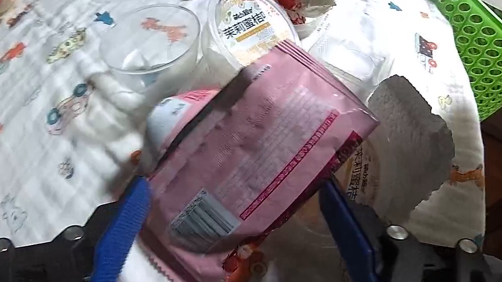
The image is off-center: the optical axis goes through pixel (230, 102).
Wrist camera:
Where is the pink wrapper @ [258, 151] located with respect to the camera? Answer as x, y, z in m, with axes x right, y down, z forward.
[0.010, 0.017, 0.104]
